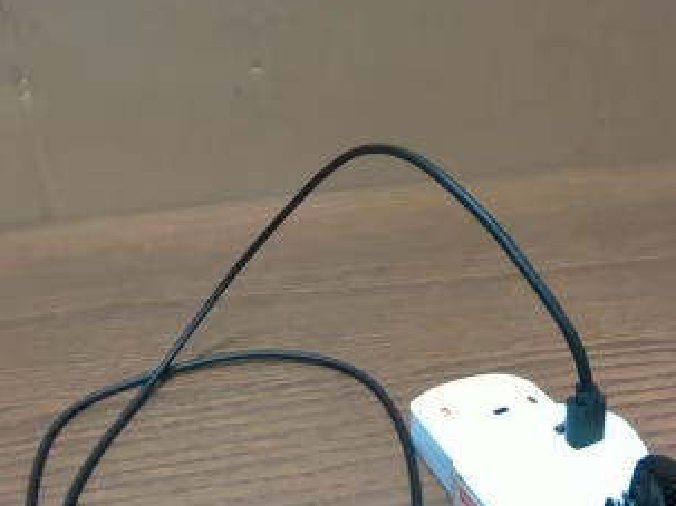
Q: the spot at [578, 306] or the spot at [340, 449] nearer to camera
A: the spot at [340, 449]
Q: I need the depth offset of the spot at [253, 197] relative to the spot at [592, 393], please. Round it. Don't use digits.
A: thirty-seven centimetres
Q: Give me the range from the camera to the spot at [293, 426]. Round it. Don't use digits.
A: thirty-eight centimetres
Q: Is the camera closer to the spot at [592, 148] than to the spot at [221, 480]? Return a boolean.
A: false
